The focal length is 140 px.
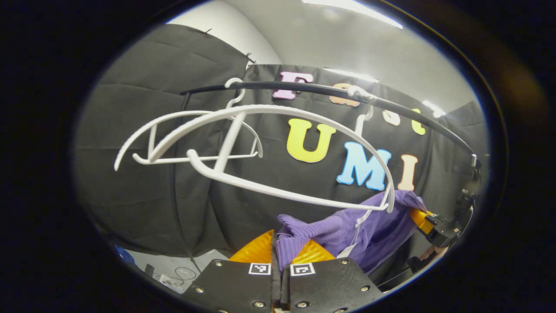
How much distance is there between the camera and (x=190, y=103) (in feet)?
2.36

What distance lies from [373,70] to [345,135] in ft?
8.21

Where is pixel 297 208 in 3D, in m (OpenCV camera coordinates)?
(0.124, 0.370, 0.838)

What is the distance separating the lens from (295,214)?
0.83 meters

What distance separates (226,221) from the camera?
2.986 feet

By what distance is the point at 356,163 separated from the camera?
0.81 metres

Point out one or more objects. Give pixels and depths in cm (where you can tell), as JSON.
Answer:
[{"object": "white hanger", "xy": [278, 152]}, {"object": "rail post", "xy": [174, 182]}, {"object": "purple knit garment", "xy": [347, 233]}, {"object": "black clothes rail", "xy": [330, 91], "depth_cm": 18.0}]

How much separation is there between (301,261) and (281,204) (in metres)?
0.83

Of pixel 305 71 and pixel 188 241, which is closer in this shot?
pixel 188 241

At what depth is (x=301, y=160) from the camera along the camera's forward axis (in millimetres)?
914

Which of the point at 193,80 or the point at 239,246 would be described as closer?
the point at 193,80

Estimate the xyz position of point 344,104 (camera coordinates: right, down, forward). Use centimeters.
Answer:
(49.6, -46.0, 88.5)

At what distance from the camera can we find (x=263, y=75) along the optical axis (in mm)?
1035

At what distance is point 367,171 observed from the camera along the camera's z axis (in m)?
0.78

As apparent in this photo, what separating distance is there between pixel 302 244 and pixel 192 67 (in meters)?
1.14

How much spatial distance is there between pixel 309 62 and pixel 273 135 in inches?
107.44

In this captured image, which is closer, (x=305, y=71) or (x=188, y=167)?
(x=188, y=167)

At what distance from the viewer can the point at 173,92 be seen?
1.894 ft
